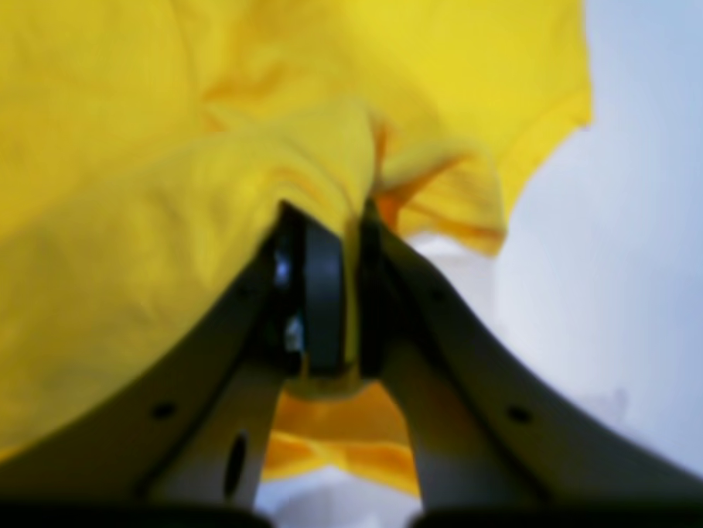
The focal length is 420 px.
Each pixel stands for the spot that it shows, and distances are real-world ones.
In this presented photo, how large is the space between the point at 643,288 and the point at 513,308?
56 mm

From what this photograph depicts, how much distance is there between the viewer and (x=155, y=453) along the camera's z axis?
50 mm

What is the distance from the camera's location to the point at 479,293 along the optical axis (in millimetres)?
194

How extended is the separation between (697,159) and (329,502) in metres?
0.227

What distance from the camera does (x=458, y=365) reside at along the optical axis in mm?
65

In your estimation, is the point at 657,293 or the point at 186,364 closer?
the point at 186,364

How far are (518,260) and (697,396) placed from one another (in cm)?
9.9

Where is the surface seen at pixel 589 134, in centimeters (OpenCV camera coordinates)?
(10.1, -5.5, 18.3)

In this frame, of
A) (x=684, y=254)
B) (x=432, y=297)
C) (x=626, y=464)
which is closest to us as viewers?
(x=626, y=464)

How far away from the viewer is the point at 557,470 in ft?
0.162

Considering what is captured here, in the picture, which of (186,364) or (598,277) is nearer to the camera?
(186,364)

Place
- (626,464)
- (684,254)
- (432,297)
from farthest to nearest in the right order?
1. (684,254)
2. (432,297)
3. (626,464)

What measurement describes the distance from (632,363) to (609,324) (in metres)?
0.021

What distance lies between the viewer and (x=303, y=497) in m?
0.211

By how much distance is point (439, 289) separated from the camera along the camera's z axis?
0.084 meters

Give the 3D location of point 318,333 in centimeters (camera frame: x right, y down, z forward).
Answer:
(-0.7, 1.5, 9.3)

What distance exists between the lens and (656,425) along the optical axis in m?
0.192

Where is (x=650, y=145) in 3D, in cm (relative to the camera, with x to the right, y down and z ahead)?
(12.6, -5.0, 18.2)

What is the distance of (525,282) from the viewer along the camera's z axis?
19.2 cm

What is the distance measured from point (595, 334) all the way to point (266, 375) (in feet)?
0.546

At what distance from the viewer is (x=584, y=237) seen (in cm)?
18.9

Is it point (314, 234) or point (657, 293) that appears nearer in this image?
point (314, 234)

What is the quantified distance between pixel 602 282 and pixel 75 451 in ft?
0.660
